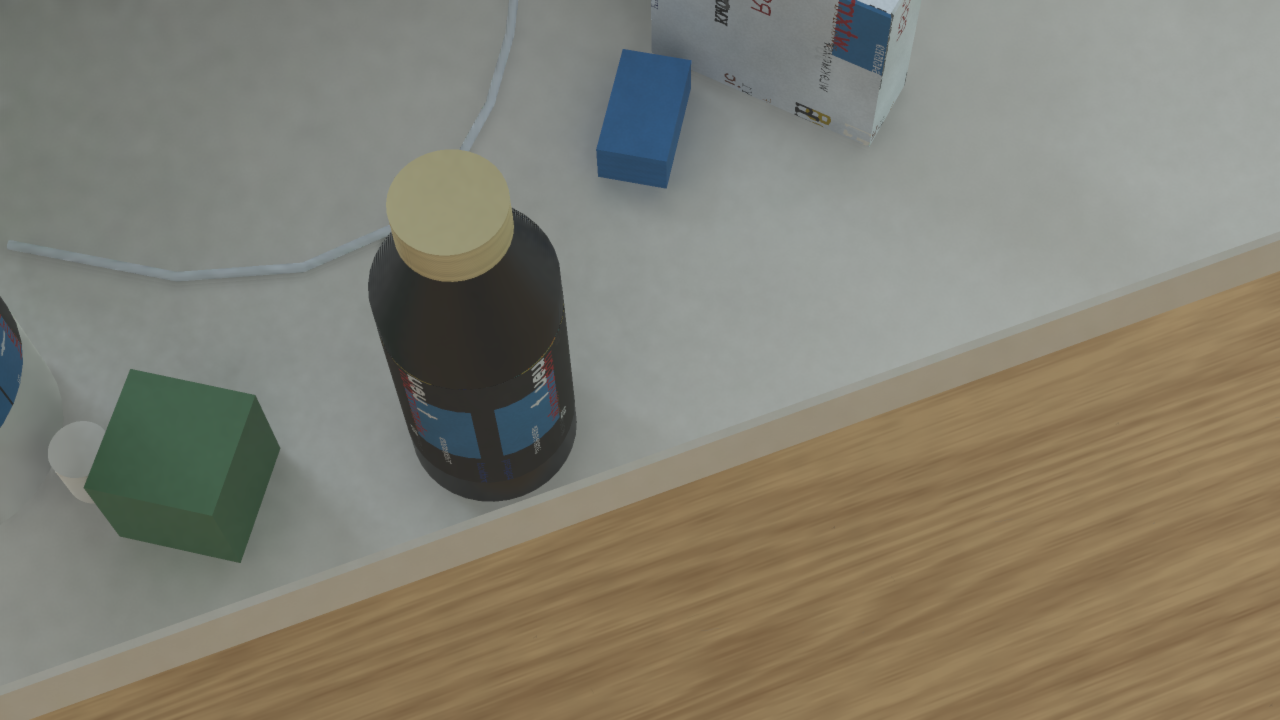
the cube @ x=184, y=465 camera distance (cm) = 52.0
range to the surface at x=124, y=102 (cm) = 62.1
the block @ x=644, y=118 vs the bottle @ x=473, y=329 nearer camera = bottle
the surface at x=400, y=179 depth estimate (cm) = 45.2
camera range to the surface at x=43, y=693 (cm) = 54.3
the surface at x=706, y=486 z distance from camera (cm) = 135.5
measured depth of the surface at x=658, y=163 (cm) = 59.0
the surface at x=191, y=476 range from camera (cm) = 51.9
